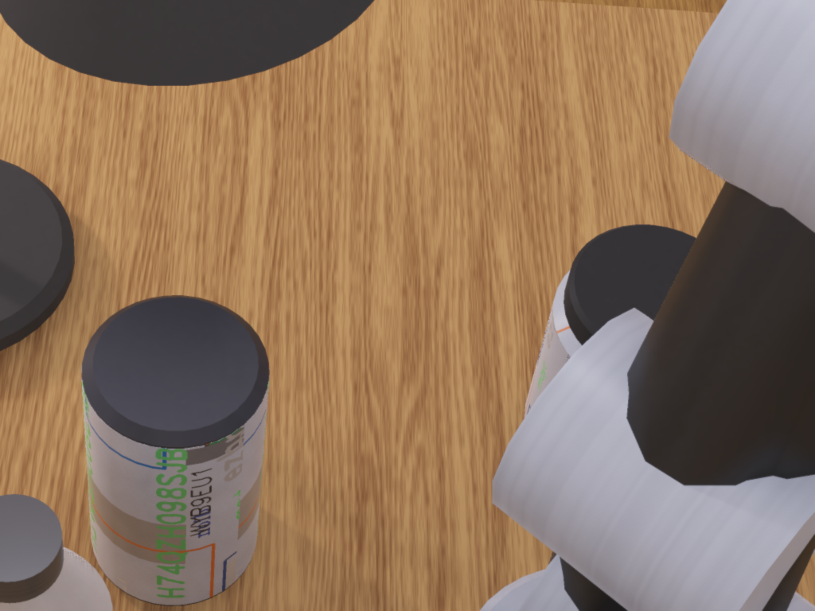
| the surface at (17, 213) camera depth | 0.821 meters. |
| the can near (174, 447) z-depth | 0.638 meters. |
| the surface at (738, 125) camera distance | 0.484 meters. |
| depth of the surface at (244, 337) | 0.664 meters. |
| the surface at (161, 185) rearward offset from the surface at (391, 580) | 0.114 meters. |
| d(the surface at (391, 580), the surface at (738, 125)) | 0.322 meters. |
| the surface at (235, 587) z distance from camera | 0.740 meters. |
